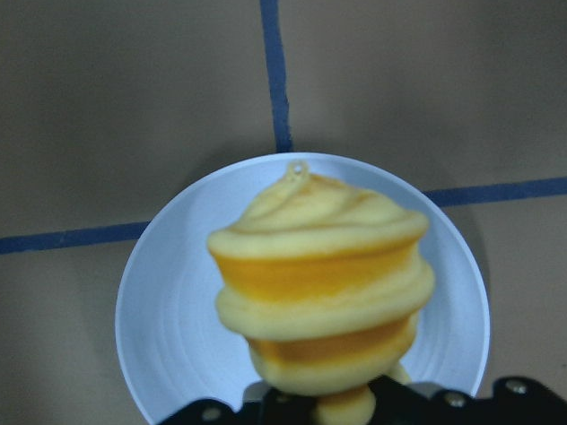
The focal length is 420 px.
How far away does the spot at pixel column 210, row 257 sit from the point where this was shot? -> 24.4 centimetres
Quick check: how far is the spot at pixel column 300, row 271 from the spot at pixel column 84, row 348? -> 22.0 centimetres
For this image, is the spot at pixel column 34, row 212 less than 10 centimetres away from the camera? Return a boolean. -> false
